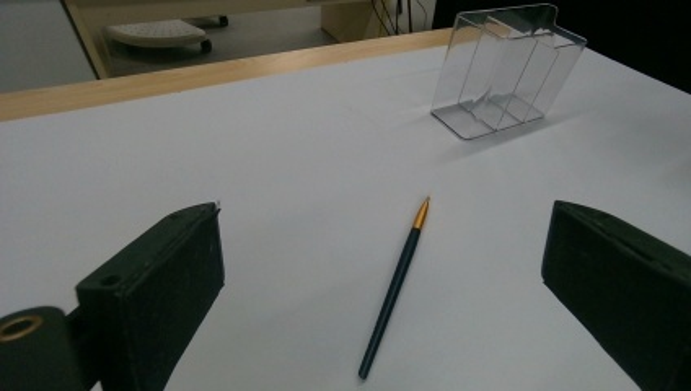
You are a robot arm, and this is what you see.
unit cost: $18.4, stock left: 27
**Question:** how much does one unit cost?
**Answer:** $18.4

**Question:** How far is the surface at (372, 303) from me, looking through this camera?
**Answer:** 21.7cm

**Question:** For the surface at (225, 307) and the surface at (655, 127), which is farther from the camera?
**Answer:** the surface at (655, 127)

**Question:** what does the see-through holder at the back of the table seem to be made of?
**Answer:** clear plastic

**Question:** How much extra depth does the surface at (59, 150) have over the surface at (466, 325)?
**Answer:** 7.9cm

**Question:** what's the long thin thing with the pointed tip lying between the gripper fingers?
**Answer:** it looks like a pen or a thin brush.

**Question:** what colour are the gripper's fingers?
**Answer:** black

**Question:** Which is at a greater distance from the camera, the pen at (395, 294) or the surface at (235, 70)?
**Answer:** the surface at (235, 70)

